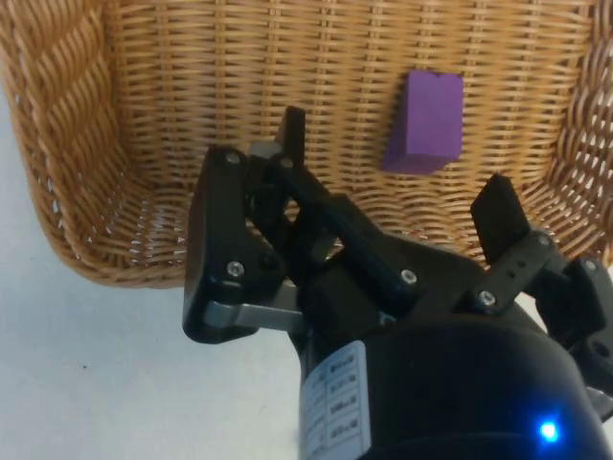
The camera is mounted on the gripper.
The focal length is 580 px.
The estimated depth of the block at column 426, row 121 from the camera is 28.9cm.
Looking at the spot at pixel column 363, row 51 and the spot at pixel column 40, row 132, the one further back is the spot at pixel column 363, row 51.
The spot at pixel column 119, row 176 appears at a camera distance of 30.4cm.
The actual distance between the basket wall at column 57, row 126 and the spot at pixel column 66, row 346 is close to 20.7cm.
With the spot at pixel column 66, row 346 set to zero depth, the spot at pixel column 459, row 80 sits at -11.2cm.
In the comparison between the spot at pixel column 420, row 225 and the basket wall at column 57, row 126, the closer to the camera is the basket wall at column 57, row 126.
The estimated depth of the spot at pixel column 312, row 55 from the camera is 28.7cm.
